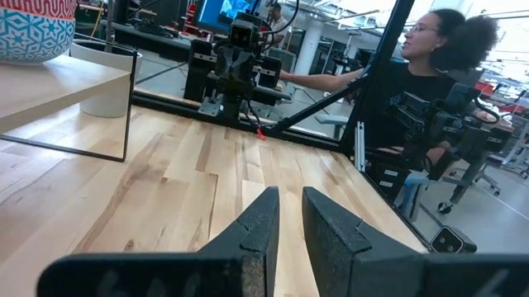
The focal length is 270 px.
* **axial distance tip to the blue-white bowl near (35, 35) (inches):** 7
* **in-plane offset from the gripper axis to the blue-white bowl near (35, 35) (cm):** 24 to the left, 7 up
